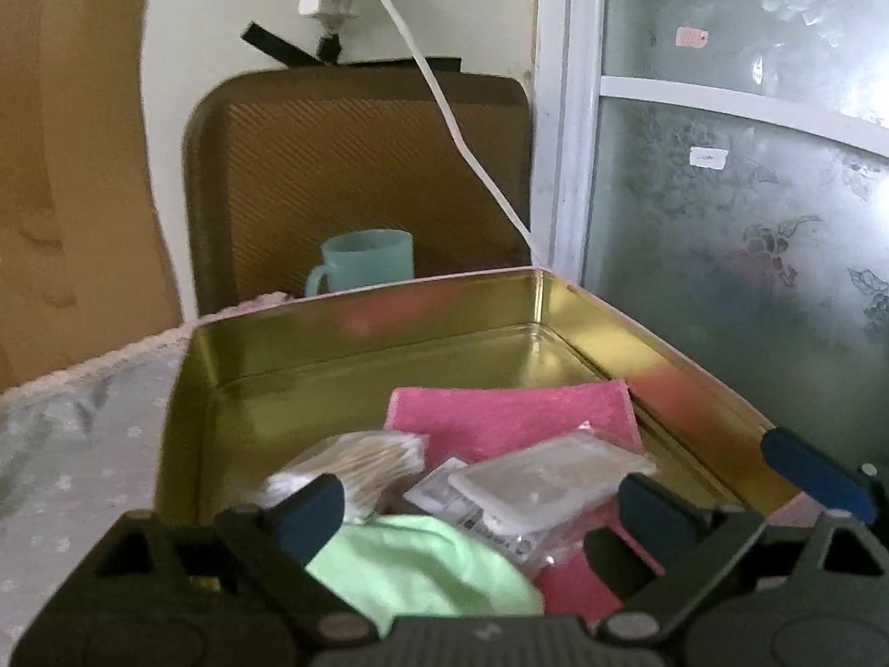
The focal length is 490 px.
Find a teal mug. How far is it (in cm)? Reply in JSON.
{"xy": [364, 260], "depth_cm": 38.0}
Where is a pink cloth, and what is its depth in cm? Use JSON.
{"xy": [515, 408], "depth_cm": 33.8}
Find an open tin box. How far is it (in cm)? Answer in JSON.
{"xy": [371, 336], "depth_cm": 38.7}
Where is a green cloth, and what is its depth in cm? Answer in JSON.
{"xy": [423, 565], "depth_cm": 19.6}
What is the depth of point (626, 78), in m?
0.415
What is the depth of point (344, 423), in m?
0.335
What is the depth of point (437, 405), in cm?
33.9
